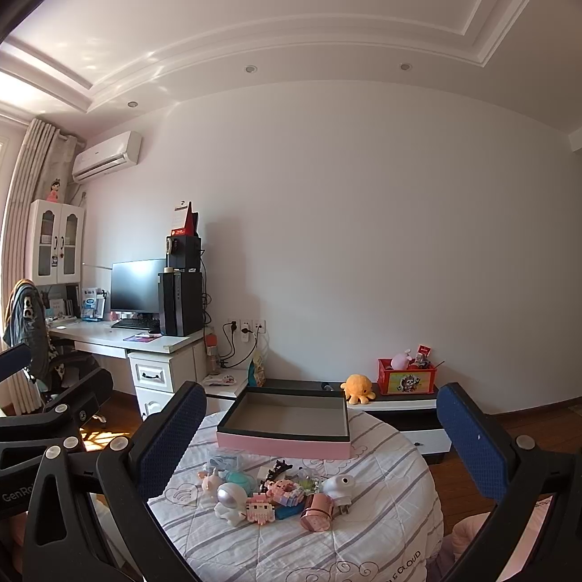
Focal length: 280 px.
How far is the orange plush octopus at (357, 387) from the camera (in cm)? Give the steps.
Physical size: about 18.2 cm
Opposite edges: (351, 374), (365, 404)
Apparent size = sqrt((365 - 351)^2 + (404 - 374)^2) = 33 px
Depth = focal length * physical size / apparent size = 280 * 18.2 / 33 = 154.4 cm
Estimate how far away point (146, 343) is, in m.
1.268
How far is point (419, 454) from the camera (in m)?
0.508
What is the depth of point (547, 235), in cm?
156.7
